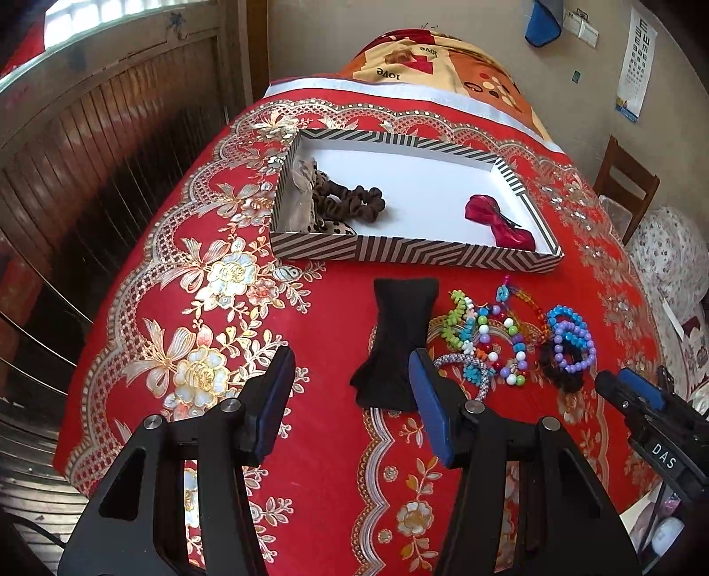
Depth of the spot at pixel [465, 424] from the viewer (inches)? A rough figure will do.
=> 3 in
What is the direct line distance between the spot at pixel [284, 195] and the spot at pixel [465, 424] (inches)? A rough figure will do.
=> 11 in
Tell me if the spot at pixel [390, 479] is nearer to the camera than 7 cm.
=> No
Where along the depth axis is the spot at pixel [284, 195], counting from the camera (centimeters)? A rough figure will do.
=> 28 cm
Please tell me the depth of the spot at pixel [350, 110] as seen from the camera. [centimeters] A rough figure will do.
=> 42 cm
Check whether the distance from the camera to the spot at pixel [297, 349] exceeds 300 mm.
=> No
